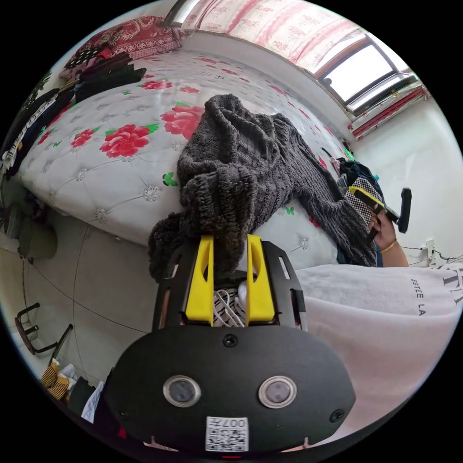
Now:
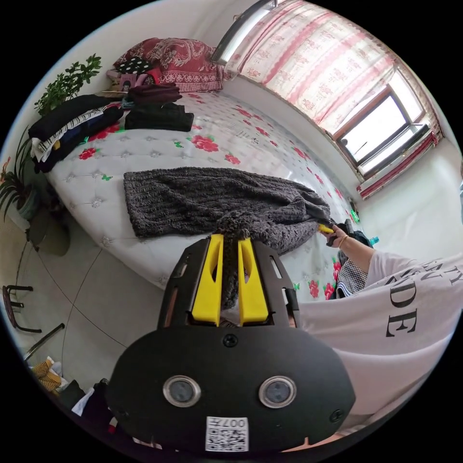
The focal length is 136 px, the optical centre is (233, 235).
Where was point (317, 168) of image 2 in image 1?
[301, 105]
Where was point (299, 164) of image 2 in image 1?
[278, 98]
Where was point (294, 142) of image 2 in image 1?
[270, 81]
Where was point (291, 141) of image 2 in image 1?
[267, 80]
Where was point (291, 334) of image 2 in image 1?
on the gripper
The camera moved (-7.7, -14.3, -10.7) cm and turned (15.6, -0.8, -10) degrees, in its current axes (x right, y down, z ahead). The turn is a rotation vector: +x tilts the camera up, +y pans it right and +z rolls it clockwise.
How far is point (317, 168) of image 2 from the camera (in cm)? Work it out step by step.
Match in image 1: (301, 105)
Lens distortion: too large to triangulate
Estimated depth: about 142.5 cm
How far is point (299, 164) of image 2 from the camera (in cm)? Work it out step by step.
Match in image 1: (278, 98)
Lens distortion: too large to triangulate
Estimated depth: about 108.8 cm
